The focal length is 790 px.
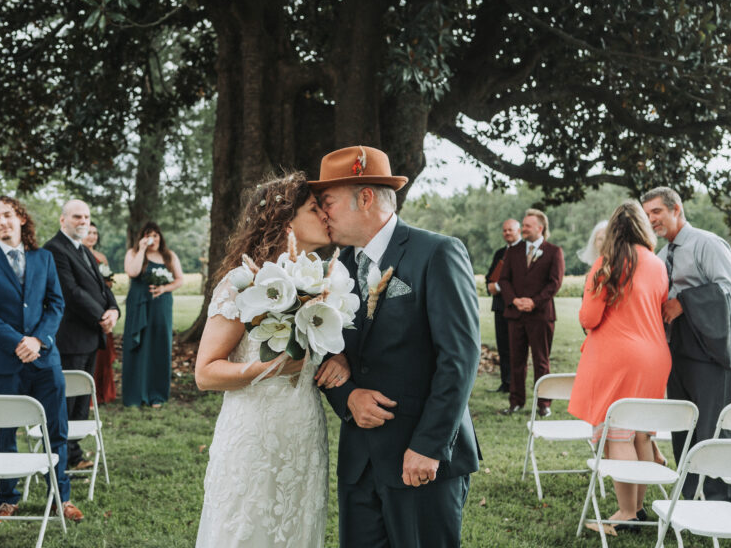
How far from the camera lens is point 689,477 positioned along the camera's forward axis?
5770mm

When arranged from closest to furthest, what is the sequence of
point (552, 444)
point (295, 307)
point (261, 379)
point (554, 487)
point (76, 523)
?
point (295, 307) < point (261, 379) < point (76, 523) < point (554, 487) < point (552, 444)

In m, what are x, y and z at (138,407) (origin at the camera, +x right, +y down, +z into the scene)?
(-2.82, 1.66, 9.81)

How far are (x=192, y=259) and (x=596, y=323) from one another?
61340mm

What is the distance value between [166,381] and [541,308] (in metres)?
4.85

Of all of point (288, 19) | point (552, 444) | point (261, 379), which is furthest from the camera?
point (288, 19)

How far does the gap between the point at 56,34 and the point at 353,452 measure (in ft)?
38.4

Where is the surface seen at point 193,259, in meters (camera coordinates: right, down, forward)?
(-14.13, -1.20, 64.57)

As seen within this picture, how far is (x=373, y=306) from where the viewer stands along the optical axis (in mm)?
3018

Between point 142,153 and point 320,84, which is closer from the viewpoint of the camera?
point 320,84

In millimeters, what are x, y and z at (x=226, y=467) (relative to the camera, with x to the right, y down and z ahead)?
(-576, 799, 3283)

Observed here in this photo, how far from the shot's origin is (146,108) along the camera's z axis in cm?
1451

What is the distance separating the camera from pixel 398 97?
1118 centimetres

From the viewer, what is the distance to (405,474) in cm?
292

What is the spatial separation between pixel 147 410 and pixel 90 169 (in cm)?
782

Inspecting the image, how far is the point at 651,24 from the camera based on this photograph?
30.6 ft

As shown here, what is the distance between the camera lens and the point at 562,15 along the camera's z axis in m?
10.2

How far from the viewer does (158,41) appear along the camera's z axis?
22.6 meters

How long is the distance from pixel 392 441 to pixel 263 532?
0.71 metres

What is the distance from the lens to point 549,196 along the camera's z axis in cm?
1645

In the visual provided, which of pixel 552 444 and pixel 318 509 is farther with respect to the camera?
pixel 552 444

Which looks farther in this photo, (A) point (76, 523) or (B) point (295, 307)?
(A) point (76, 523)

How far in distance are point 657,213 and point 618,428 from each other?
5.16 ft
